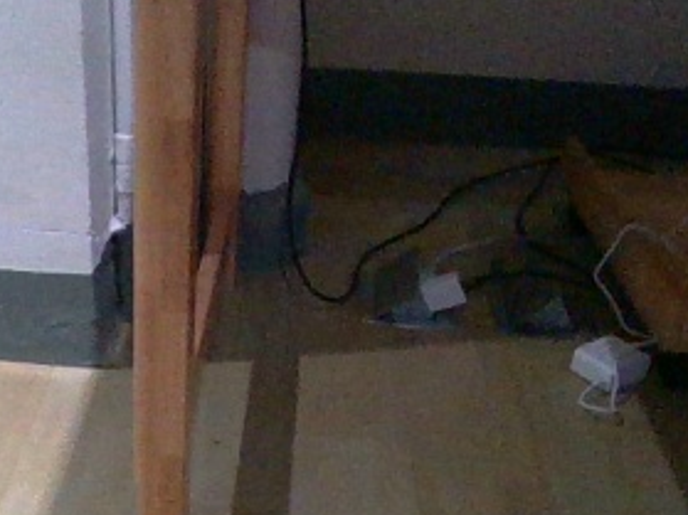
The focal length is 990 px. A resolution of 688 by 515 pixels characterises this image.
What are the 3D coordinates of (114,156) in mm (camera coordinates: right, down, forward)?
(-231, -102, 978)

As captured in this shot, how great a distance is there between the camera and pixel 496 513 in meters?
0.874

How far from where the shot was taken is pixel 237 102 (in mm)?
1073

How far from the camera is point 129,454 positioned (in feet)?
2.888

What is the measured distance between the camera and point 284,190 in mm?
1219

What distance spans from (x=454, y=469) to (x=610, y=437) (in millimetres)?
174

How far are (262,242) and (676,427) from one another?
1.697 ft

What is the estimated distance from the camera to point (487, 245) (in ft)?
4.382

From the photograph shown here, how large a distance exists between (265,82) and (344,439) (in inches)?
17.13

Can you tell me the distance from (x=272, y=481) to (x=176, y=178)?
14.54 inches

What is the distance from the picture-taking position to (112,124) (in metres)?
0.963

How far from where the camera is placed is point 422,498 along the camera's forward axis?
879mm

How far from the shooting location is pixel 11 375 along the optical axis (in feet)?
3.150

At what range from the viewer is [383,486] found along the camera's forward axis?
0.885m

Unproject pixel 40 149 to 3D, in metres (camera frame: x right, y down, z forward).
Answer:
(-0.287, -0.103, 0.912)

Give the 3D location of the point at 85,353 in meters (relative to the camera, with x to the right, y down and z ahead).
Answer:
(-0.278, 0.103, 1.028)
